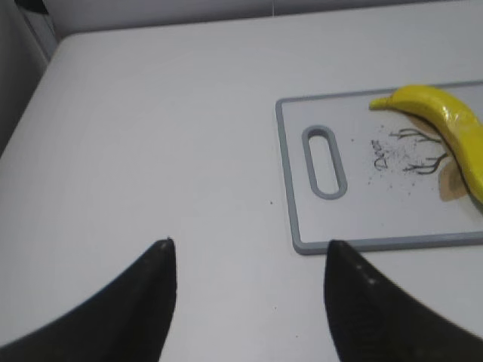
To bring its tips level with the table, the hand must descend 23.3 cm.
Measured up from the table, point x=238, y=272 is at 0.0 cm.
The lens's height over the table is 34.8 cm.
